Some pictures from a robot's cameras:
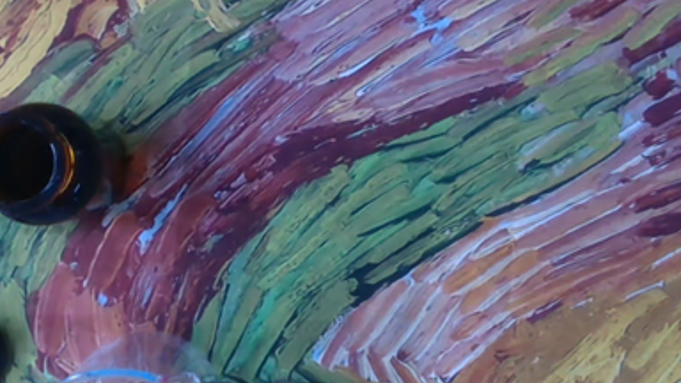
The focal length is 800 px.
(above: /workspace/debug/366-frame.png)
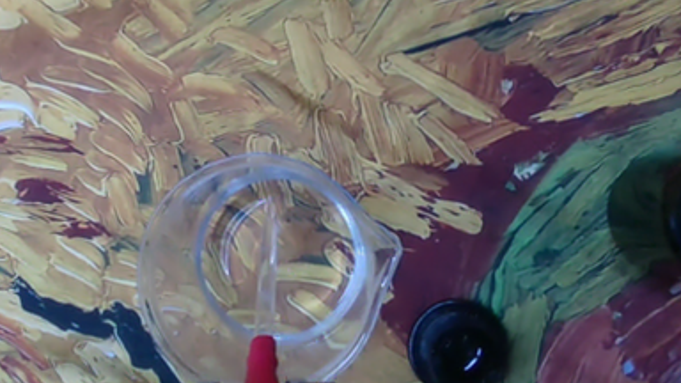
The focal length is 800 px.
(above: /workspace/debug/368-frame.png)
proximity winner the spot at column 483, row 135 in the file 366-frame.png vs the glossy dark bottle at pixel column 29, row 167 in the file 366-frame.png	glossy dark bottle at pixel column 29, row 167 in the file 366-frame.png
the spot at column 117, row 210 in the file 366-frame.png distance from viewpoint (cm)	41.7
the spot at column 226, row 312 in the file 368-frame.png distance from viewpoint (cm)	37.7
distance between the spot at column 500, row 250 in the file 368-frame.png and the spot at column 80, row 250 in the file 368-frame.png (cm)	20.0
